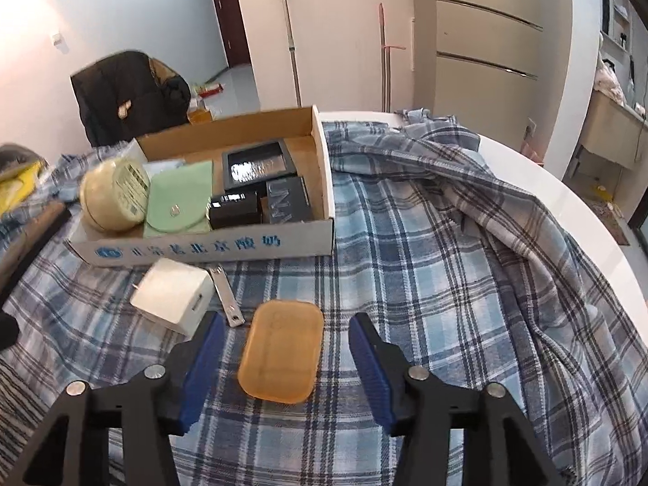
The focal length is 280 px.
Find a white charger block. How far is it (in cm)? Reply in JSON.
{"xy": [172, 297], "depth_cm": 17.8}
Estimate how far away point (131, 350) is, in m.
0.176
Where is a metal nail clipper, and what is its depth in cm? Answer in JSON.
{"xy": [227, 299], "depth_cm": 19.2}
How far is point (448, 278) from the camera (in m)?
0.179
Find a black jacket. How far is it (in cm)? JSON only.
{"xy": [129, 95], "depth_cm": 115.4}
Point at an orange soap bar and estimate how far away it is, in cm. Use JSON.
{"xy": [280, 356], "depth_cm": 13.3}
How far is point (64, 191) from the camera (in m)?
0.321
